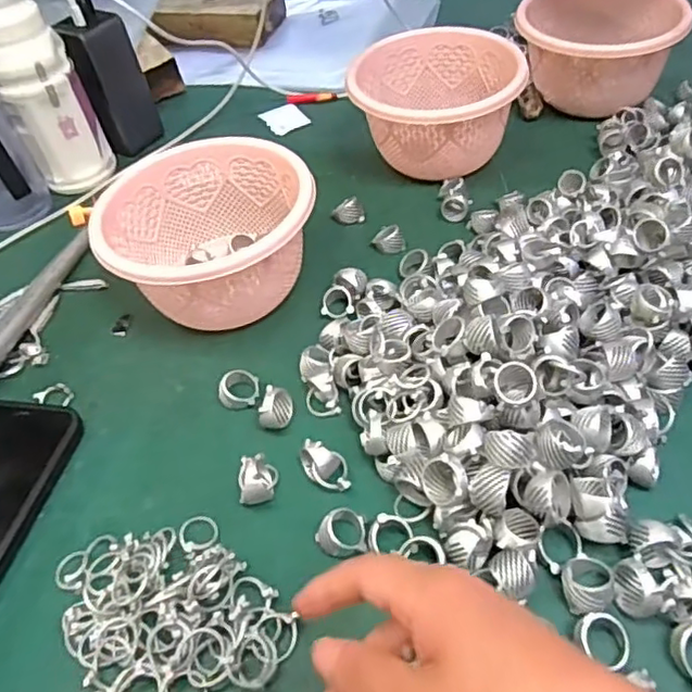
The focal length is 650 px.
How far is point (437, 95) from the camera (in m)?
0.538
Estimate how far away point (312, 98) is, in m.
0.691
